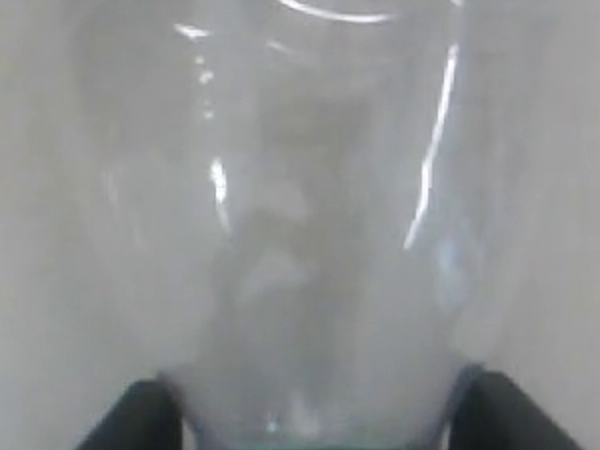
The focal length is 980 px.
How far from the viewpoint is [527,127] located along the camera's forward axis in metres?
0.14

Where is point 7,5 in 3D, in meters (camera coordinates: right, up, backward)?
(-0.043, 0.032, -0.149)

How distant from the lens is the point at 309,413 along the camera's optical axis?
0.12 meters

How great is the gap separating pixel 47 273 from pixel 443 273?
0.188ft

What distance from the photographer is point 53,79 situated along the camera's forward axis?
147mm

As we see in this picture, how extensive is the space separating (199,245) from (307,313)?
19 mm

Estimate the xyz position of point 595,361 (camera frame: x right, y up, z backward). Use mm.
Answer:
(42, -19, -138)

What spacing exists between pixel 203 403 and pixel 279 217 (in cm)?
2.9

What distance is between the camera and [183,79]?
0.470 ft

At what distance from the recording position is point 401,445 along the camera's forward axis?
11.6 cm

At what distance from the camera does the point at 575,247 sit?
14.1 cm

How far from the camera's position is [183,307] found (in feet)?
0.46

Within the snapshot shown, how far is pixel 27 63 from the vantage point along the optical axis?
0.15 metres

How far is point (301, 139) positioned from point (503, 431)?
0.05 m

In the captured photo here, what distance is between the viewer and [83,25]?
0.485 ft

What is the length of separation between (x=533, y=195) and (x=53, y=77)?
0.07m

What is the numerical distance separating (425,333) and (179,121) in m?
0.05

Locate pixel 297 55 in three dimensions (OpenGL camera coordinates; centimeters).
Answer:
(0.0, 2.4, -14.1)
